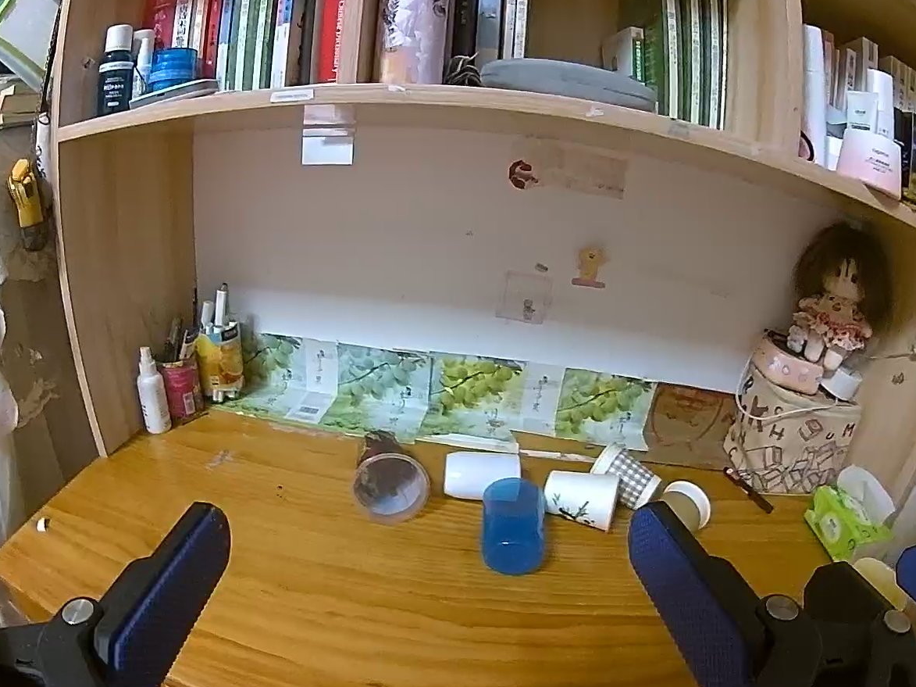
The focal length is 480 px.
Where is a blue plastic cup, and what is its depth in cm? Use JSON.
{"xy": [511, 538], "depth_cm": 45.7}
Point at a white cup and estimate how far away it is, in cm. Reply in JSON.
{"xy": [468, 472], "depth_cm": 56.3}
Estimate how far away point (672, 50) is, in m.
0.389
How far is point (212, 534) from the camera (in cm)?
9.6
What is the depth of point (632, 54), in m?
0.436
